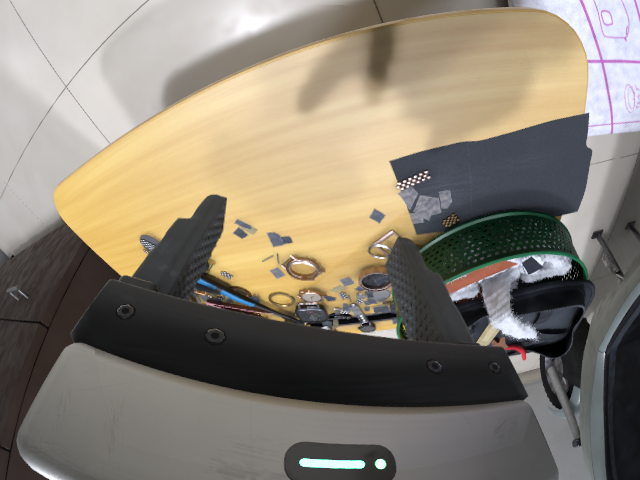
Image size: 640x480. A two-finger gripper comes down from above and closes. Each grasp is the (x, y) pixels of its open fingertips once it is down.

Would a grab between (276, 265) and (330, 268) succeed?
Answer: No

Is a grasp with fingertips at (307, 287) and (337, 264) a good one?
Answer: No

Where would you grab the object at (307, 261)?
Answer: [[278, 278], [329, 252]]

